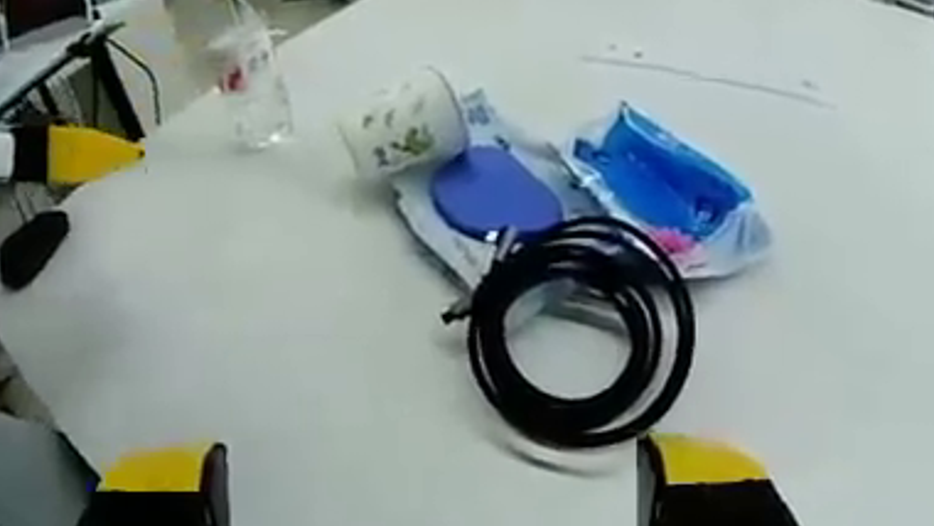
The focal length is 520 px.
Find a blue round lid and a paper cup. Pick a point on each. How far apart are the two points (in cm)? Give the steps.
Blue round lid: pixel (500, 188), depth ≈ 35.7 cm
Paper cup: pixel (401, 124), depth ≈ 35.5 cm
Difference across the image ≈ 8.1 cm
Depth difference = 35.7 - 35.5 = 0.2 cm
Distance = sqrt(difference across the image^2 + depth difference^2) = sqrt(8.1^2 + 0.2^2) = 8.1 cm
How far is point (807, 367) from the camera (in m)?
0.217
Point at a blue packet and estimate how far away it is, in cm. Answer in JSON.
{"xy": [667, 183], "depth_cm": 31.2}
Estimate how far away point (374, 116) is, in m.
0.355
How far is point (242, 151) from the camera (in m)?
0.492
